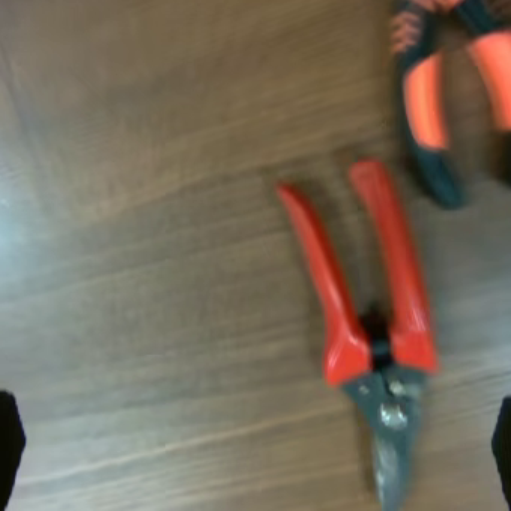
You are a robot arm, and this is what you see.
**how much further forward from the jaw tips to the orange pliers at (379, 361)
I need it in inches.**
4.1

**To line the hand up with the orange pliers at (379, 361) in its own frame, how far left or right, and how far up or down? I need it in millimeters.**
right: 54, down: 68

